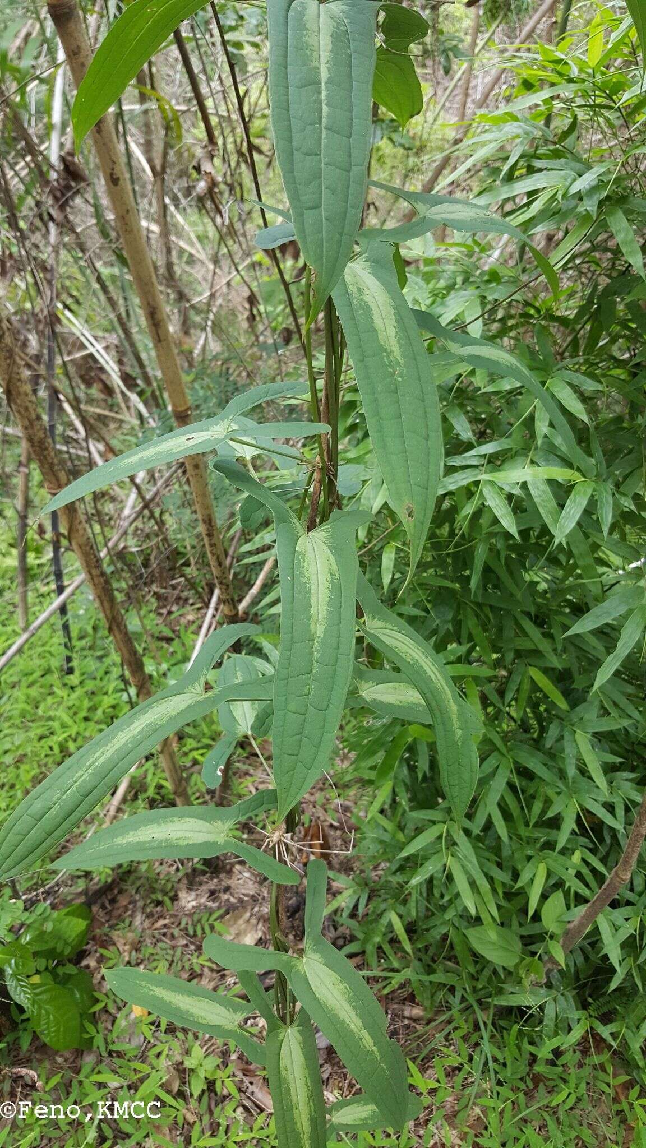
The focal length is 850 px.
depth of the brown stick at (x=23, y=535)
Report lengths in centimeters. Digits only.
119.4

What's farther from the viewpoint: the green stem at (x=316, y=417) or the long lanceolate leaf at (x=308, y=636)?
green stem

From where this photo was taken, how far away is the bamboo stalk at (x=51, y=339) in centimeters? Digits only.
104.0

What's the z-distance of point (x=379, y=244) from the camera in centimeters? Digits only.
40.4

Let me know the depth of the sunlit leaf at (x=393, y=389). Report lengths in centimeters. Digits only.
36.5

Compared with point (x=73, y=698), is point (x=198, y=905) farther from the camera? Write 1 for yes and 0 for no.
0

